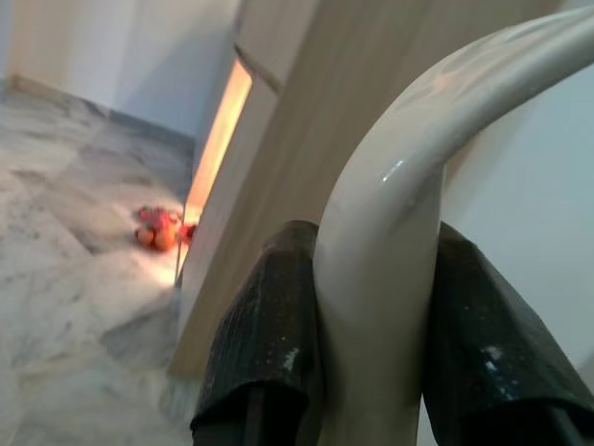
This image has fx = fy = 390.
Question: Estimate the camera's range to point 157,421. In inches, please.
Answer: 36.1 inches

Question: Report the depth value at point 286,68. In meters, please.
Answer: 0.815 meters

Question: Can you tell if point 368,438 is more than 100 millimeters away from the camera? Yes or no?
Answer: no

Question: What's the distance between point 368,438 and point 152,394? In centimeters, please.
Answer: 105.3 centimeters

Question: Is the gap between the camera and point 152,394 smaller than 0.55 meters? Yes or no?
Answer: no

